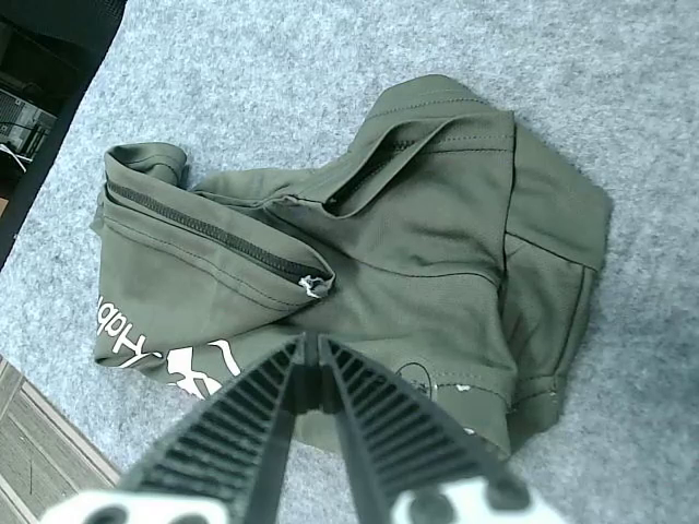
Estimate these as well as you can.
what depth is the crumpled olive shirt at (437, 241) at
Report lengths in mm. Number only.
237
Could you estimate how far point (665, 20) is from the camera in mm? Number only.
223
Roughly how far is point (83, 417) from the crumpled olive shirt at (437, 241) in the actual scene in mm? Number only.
250
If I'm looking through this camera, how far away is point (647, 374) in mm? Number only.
202
